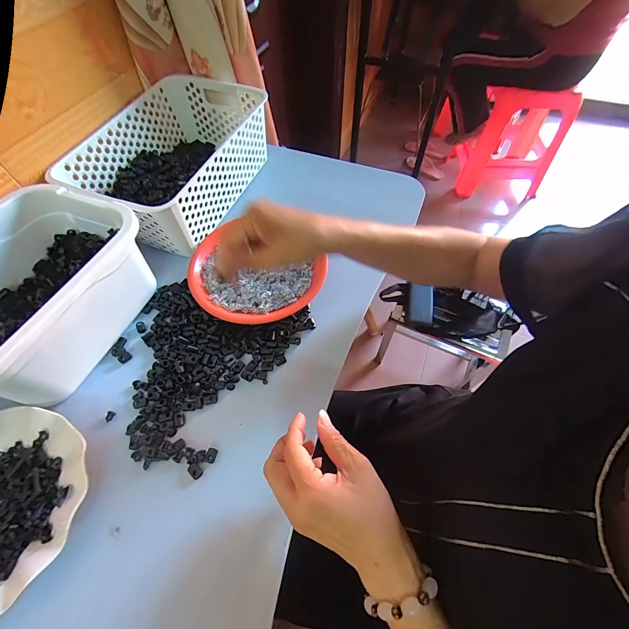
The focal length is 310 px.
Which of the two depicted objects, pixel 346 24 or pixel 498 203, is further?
pixel 498 203

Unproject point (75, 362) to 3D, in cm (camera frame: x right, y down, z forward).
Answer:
(-27.4, 5.5, 35.6)

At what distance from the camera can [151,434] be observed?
0.35 metres

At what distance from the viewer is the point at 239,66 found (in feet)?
1.76

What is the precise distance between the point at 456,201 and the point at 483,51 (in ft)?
1.78

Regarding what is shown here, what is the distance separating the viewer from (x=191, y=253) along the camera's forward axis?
0.47 metres

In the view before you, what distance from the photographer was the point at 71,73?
42.3 centimetres

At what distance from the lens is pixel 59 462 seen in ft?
1.06

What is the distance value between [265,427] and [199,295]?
19.6 centimetres

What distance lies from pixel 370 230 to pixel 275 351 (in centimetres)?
18.8

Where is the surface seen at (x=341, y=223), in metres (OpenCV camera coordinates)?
(0.028, -0.093, 0.315)

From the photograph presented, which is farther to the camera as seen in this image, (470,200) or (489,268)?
(470,200)

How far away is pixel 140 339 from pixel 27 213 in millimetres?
215

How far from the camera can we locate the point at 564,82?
1.06m

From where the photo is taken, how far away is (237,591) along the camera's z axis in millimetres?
284

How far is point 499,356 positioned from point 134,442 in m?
0.80

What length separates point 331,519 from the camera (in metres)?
0.23

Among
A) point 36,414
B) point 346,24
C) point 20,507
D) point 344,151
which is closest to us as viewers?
point 20,507

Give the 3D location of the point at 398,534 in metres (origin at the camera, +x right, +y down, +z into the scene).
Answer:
(0.065, 0.172, 0.243)

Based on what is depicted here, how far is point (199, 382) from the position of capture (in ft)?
1.22

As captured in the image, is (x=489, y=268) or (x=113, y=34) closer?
(x=489, y=268)

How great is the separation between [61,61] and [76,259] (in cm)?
25.7

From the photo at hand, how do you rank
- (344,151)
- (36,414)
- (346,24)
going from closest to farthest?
(36,414) < (346,24) < (344,151)
